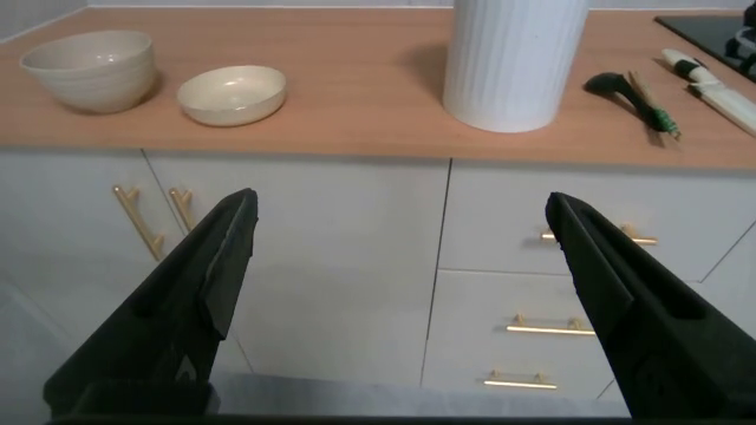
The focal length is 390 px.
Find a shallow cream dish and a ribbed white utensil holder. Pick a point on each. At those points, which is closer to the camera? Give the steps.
Shallow cream dish: at (232, 96), depth ≈ 51.7 cm
Ribbed white utensil holder: at (513, 59), depth ≈ 39.0 cm
Depths: 39.0 < 51.7
Closer to the camera: ribbed white utensil holder
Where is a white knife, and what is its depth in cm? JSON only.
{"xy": [709, 87], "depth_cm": 51.7}
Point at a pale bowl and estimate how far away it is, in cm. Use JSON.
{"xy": [90, 69], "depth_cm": 42.3}
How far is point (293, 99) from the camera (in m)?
0.508
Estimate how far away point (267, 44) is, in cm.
66.8
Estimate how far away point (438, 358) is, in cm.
81.7
